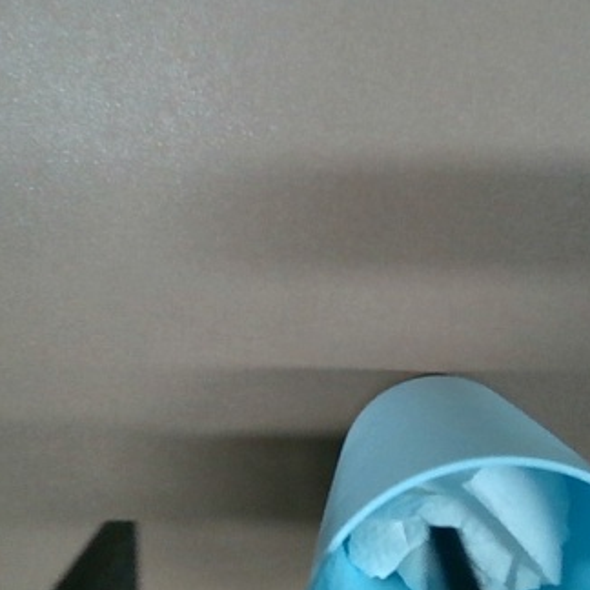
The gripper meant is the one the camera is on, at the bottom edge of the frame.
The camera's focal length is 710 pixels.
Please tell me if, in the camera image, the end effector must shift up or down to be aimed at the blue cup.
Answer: up
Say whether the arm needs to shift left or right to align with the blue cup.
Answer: right
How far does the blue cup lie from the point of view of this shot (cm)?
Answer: 15.9
